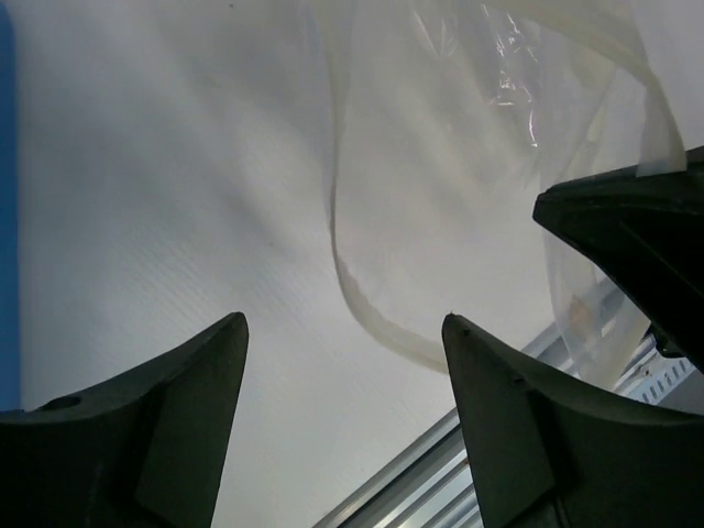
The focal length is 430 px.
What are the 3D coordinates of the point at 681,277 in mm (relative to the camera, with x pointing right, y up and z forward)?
(93, -3, 120)

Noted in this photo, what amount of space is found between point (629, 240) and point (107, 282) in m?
0.285

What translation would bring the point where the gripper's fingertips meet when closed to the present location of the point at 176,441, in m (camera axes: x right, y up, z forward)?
(-0.035, -0.017, -0.061)

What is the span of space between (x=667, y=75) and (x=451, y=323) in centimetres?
37.2

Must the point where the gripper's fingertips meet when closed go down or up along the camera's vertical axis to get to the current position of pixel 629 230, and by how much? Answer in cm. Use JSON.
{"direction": "up", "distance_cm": 3.1}

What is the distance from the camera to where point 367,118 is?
300 millimetres

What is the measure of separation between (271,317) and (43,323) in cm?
14.4

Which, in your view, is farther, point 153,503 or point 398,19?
point 398,19

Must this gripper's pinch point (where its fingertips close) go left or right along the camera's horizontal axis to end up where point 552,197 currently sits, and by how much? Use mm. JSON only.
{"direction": "right", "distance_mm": 72}

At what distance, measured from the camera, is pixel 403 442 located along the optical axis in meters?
0.372

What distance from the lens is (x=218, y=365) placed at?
115mm

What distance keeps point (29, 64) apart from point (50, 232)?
0.095 metres

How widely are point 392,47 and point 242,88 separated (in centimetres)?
10.6

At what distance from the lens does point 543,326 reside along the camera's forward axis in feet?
1.272

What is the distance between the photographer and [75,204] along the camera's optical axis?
261 millimetres

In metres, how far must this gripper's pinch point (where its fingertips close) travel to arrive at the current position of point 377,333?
0.195

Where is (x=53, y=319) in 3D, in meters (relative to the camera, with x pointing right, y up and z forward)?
(-0.192, -0.033, 0.271)

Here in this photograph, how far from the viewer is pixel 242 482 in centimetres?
33.6

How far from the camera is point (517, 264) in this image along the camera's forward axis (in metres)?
0.364

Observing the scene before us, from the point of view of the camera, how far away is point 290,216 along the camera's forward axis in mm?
300

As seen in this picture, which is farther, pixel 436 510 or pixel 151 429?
pixel 436 510

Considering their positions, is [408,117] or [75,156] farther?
[408,117]

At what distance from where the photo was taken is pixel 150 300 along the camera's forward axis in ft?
0.937

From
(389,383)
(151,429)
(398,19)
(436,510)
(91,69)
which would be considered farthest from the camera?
(436,510)

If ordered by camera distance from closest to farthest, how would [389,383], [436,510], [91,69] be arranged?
[91,69]
[389,383]
[436,510]

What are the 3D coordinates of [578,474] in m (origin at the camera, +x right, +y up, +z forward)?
(0.034, -0.031, 0.063)

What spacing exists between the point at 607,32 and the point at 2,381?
0.500 m
